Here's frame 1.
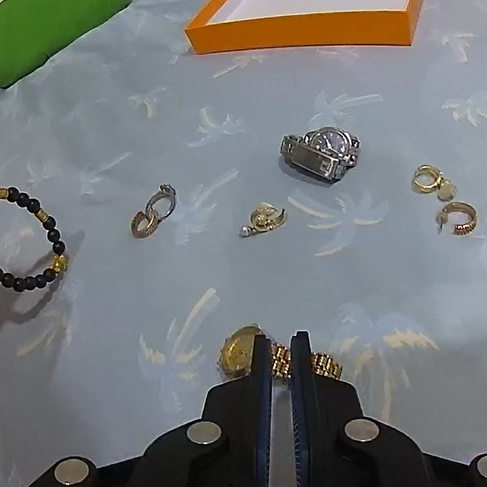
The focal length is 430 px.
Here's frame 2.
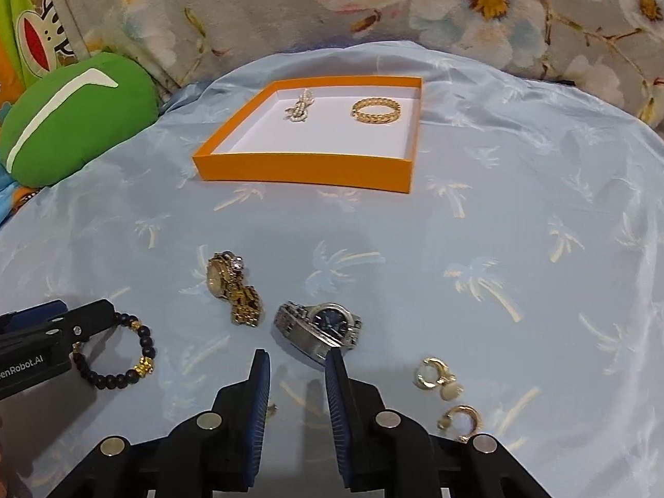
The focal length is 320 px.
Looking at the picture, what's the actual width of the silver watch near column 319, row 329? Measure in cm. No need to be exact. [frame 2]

About 3 centimetres.

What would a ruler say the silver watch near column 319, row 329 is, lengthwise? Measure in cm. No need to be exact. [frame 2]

It's about 4 centimetres long.

